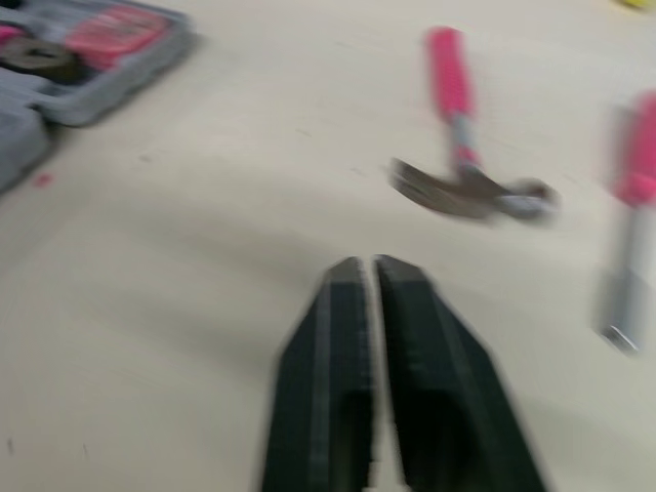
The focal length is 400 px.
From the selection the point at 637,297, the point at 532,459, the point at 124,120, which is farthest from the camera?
the point at 124,120

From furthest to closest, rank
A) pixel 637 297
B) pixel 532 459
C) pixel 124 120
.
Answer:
pixel 124 120 > pixel 637 297 > pixel 532 459

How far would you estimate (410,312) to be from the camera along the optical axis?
7.2cm

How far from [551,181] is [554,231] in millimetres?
35

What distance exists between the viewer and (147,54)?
0.247 metres

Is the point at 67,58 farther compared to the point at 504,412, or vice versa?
the point at 67,58

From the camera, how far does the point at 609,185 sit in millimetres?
210

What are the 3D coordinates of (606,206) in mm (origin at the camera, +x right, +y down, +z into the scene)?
(139, -17, 200)

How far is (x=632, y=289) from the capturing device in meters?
0.170

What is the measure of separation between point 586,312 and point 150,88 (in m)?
0.271

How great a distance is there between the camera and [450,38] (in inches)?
11.46

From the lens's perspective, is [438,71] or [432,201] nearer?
[432,201]

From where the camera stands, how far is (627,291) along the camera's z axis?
6.67 inches

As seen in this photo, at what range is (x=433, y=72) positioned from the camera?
0.276m

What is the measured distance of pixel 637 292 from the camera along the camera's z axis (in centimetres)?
16.9

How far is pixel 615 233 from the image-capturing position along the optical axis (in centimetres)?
19.0

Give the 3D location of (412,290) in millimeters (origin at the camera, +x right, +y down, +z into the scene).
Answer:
(16, 9, 77)

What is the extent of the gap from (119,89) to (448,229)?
8.04 inches

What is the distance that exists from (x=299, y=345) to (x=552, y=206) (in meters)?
0.180

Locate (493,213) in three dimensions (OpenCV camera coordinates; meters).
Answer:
(0.080, -0.013, 0.197)

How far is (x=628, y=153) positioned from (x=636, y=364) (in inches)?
5.09

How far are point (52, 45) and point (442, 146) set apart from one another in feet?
0.802

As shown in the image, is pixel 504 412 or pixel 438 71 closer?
pixel 504 412
